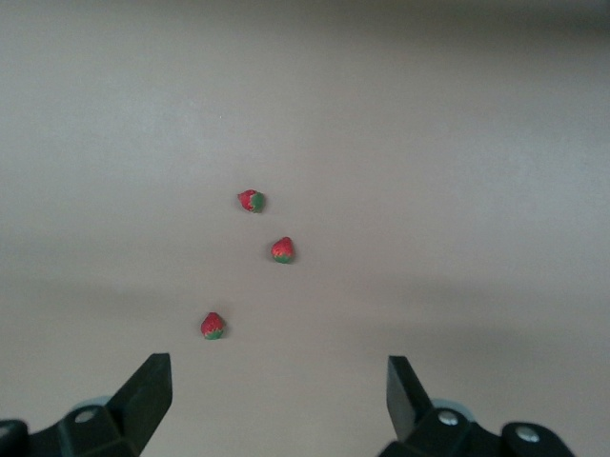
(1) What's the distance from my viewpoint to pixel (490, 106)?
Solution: 51.7 centimeters
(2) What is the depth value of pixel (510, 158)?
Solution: 52.4 centimeters
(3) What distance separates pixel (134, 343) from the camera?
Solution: 57.2 centimeters
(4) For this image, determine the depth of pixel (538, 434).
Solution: 9.5 centimeters
